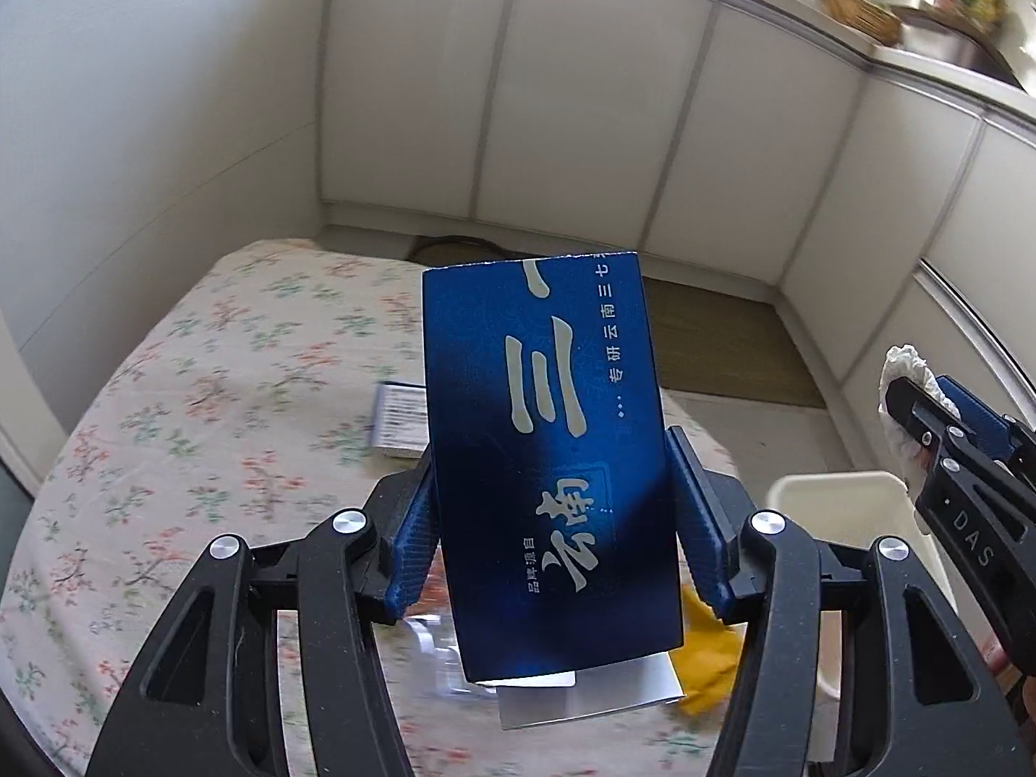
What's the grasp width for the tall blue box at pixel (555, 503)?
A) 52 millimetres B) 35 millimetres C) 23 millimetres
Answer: A
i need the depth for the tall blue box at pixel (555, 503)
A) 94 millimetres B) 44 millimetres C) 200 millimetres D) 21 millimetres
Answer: A
